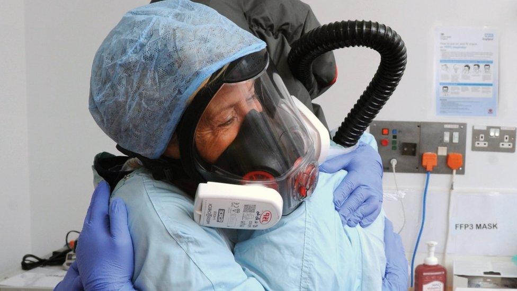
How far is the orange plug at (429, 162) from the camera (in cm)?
199.5
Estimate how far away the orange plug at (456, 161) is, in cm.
198.8
